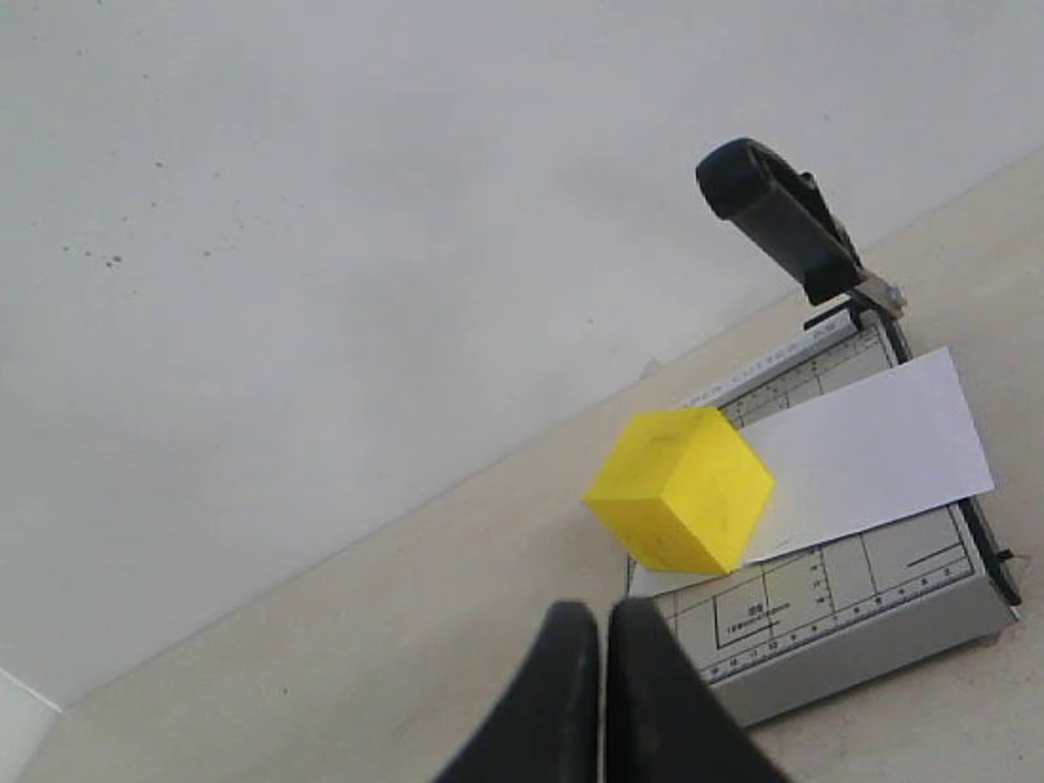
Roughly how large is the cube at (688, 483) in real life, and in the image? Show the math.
Real span ≈ 9.0 cm
Endpoints: (641, 563), (727, 420)
Apparent span = √((727 - 641)² + (563 - 420)²) = 167 px
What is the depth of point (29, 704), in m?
1.001
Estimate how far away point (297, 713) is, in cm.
72.2
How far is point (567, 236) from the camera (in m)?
0.684
